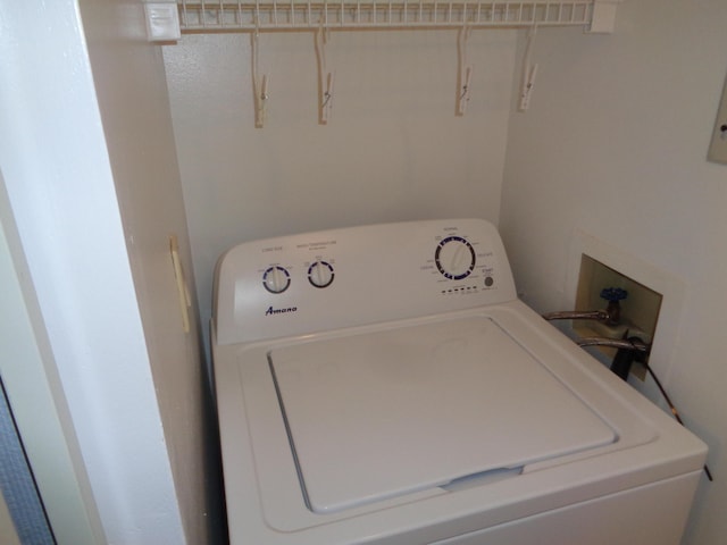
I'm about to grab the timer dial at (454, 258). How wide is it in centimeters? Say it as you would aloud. Ten centimetres
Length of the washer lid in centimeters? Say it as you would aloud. Fifty-one centimetres
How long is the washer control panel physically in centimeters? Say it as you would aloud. Sixty-two centimetres
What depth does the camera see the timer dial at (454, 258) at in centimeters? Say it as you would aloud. One hundred forty-eight centimetres
